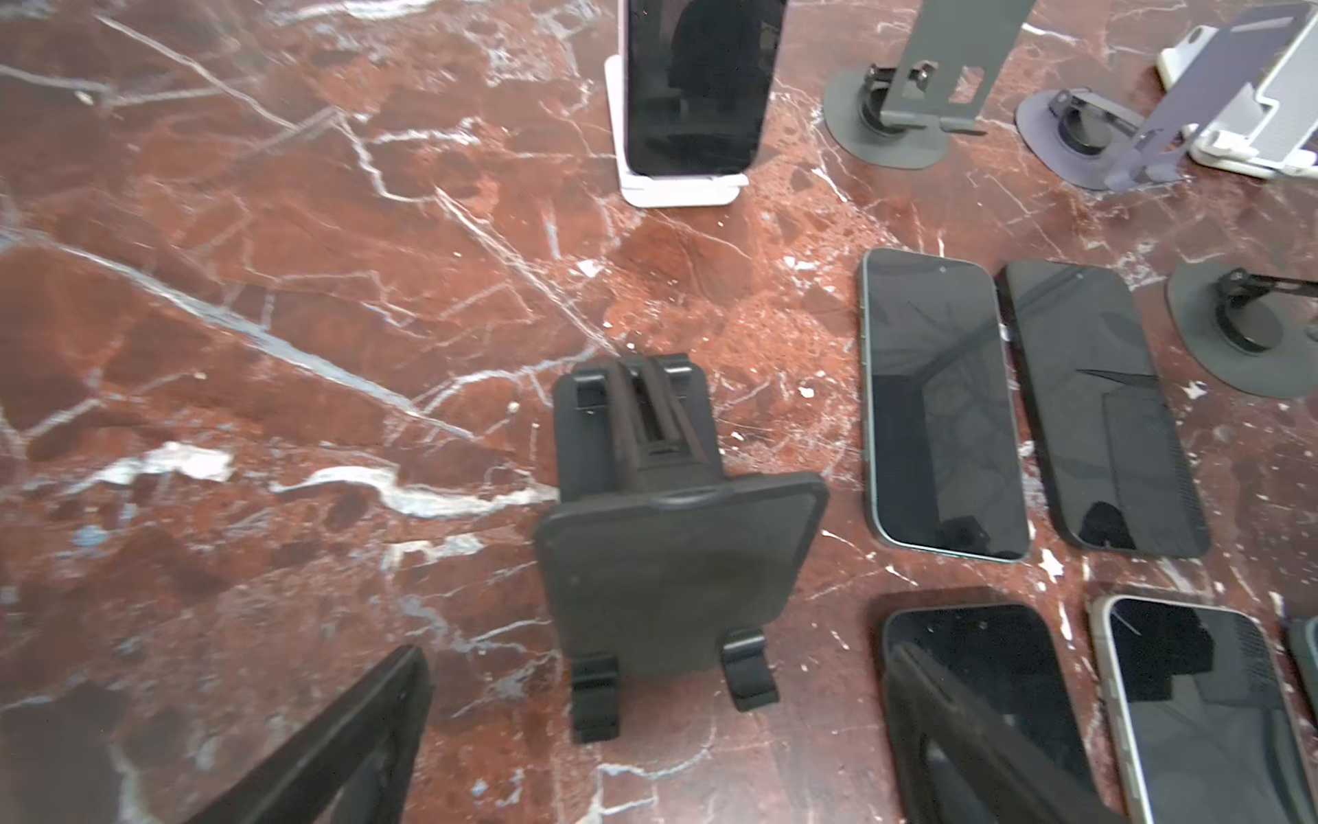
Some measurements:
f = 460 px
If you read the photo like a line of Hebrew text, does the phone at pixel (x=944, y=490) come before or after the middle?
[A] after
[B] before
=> [B] before
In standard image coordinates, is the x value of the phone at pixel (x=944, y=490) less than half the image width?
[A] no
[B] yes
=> [A] no
